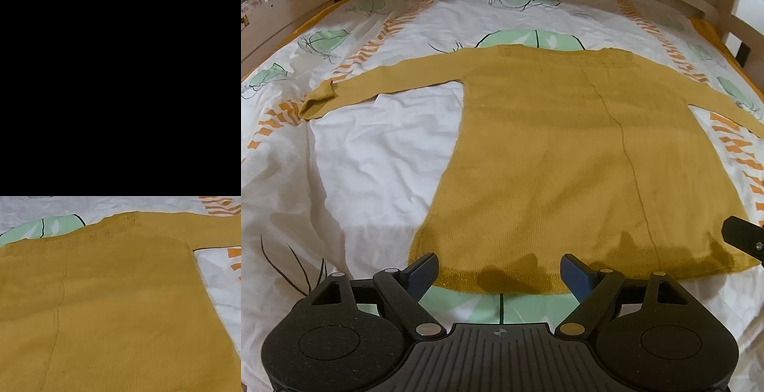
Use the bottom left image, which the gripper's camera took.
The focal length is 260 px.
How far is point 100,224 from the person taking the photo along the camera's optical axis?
52.7 cm

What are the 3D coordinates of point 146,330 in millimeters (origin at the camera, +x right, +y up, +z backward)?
(28, -38, -279)

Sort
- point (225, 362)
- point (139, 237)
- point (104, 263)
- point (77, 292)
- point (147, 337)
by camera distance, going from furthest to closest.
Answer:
point (139, 237)
point (104, 263)
point (77, 292)
point (147, 337)
point (225, 362)

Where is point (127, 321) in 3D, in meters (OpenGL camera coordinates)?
(0.008, -0.030, -0.293)

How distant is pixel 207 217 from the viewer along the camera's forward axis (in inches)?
19.83

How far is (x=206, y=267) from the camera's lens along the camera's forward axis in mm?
378

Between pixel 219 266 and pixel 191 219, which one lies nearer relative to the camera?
pixel 219 266

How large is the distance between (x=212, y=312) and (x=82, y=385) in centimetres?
16.5

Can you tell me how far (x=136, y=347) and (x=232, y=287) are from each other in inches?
6.55

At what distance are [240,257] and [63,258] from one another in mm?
294

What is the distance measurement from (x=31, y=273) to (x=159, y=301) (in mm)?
229

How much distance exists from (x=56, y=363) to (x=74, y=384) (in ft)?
0.116

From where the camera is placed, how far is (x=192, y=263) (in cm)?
38.2

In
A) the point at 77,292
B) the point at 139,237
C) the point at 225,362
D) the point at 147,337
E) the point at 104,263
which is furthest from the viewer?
the point at 139,237

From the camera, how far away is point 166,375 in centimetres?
23.2

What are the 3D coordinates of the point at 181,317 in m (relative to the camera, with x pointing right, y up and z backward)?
(0.068, -0.024, -0.290)

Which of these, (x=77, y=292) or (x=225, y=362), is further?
(x=77, y=292)

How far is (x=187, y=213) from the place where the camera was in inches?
20.56

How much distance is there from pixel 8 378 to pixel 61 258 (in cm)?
25.2

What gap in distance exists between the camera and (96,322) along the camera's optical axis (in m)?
0.297

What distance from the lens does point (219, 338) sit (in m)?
0.259

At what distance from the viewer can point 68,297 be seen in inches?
13.60

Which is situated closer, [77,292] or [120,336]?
[120,336]
